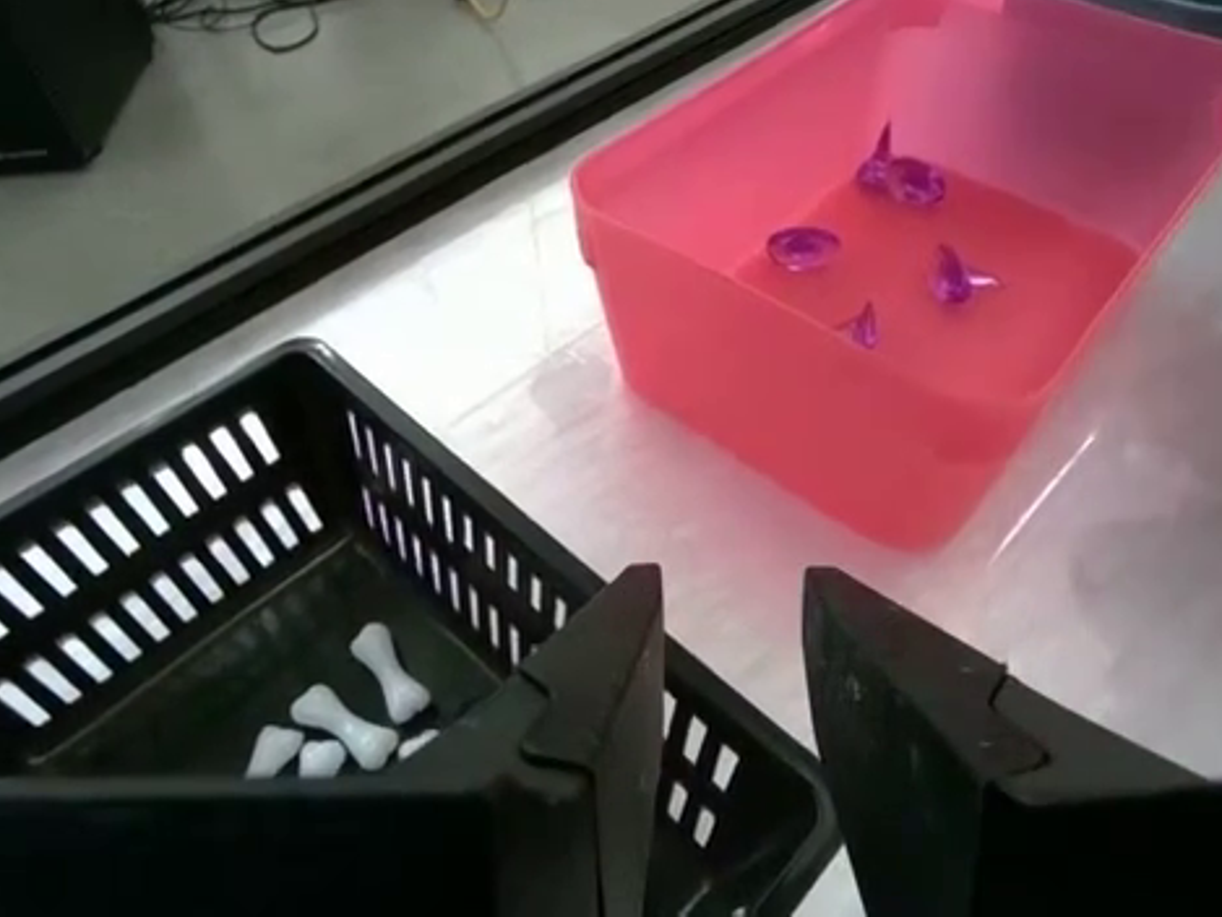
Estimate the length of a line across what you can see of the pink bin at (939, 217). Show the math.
Real span ≈ 13.9 cm
Opposite edges: (736, 69), (1094, 333)
Span in pixels = √((1094 − 736)² + (333 − 69)²) = 445 px
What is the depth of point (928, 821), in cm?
6.9
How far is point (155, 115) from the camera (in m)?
2.023
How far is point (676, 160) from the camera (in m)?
0.238
